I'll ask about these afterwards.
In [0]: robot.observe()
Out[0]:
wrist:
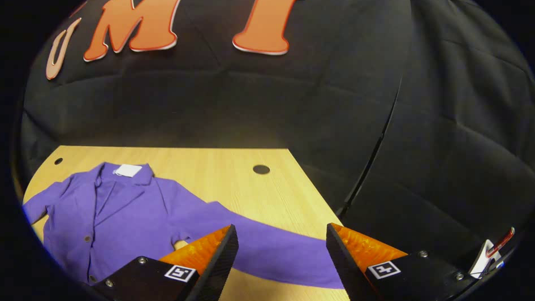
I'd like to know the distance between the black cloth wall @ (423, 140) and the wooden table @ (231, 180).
740 mm
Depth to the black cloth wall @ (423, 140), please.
530 mm
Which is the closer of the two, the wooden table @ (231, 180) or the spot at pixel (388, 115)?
the wooden table @ (231, 180)
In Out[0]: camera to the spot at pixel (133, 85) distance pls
413 mm
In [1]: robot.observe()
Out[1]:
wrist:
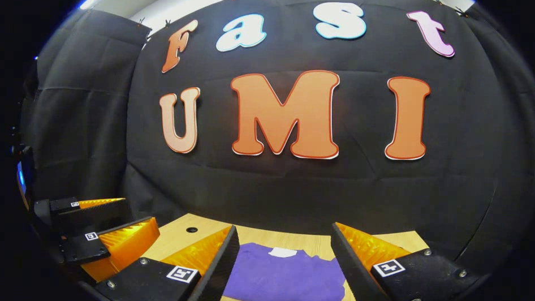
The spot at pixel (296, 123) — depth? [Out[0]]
654 mm
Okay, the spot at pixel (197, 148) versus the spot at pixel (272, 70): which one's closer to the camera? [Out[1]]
the spot at pixel (272, 70)
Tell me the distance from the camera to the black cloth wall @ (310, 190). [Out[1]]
607 mm
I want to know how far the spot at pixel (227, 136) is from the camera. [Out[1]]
633 mm
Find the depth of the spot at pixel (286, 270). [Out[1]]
444 mm
